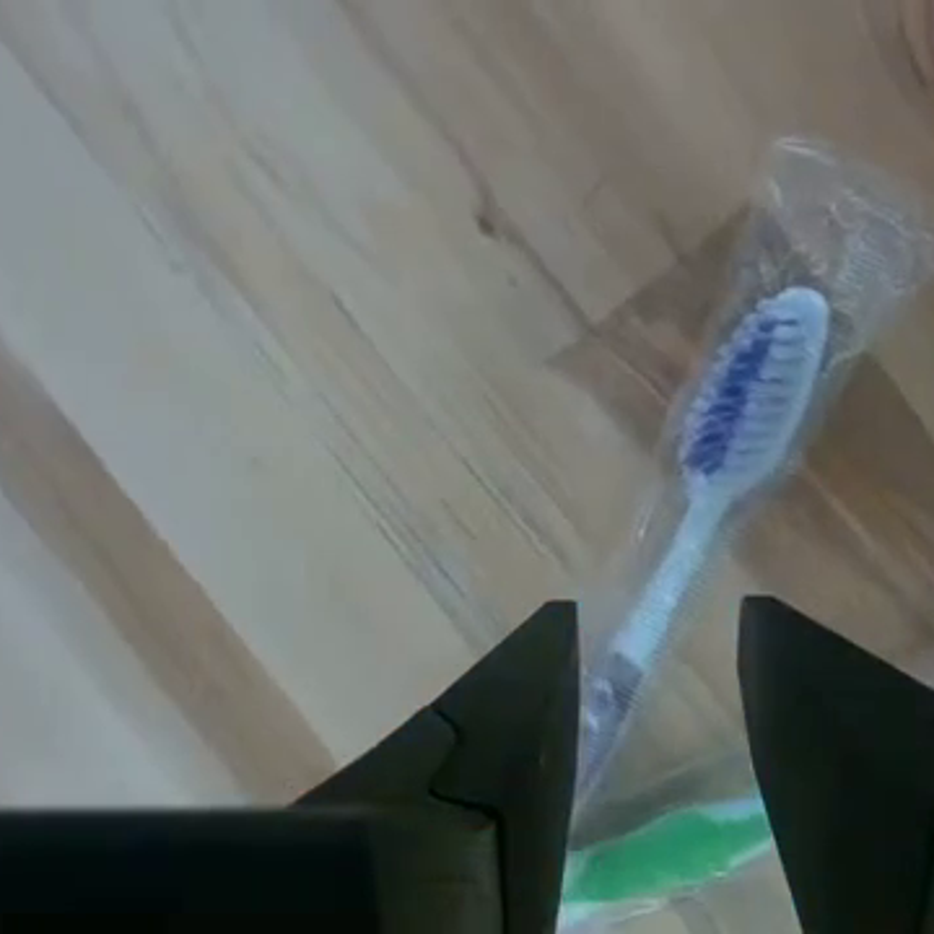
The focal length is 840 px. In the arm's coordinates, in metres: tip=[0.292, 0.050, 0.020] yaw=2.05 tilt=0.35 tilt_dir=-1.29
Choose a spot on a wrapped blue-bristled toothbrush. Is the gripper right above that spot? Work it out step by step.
Wrapped blue-bristled toothbrush: pixel (701, 494)
Where the gripper would land: (715, 542)
Offset right in the image: about -0.002 m
Offset up in the image: about 0.010 m
Image right, in the arm's axes = (cos(yaw), sin(yaw)) = (cos(2.05), sin(2.05)) = (-0.461, 0.887)
Image up, in the arm's axes = (-sin(yaw), cos(yaw)) = (-0.887, -0.461)
Move = offset right * image right + offset up * image up = -0.002 * (-0.461, 0.887) + 0.010 * (-0.887, -0.461) = (-0.008, -0.006) m
New position = tip + move = (0.292, 0.050) + (-0.008, -0.006) = (0.284, 0.044) m
Distance to move = sqrt((-0.008)^2 + (-0.006)^2) = 0.010 m
Lined up (within 0.02 m)? 0.010 < 0.02, so yes
